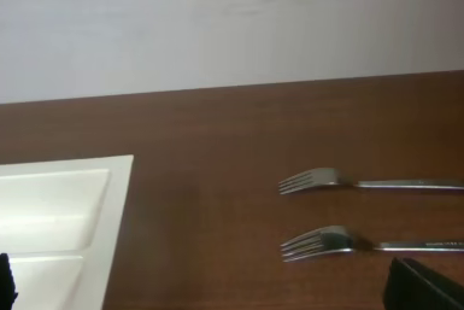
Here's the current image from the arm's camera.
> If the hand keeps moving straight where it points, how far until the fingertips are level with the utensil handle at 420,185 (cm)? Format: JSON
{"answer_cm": 24.9}
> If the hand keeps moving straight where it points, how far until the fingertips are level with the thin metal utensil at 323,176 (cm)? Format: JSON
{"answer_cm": 27.0}
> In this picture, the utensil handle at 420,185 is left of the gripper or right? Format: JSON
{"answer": "right"}
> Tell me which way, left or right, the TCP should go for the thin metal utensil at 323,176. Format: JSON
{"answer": "right"}
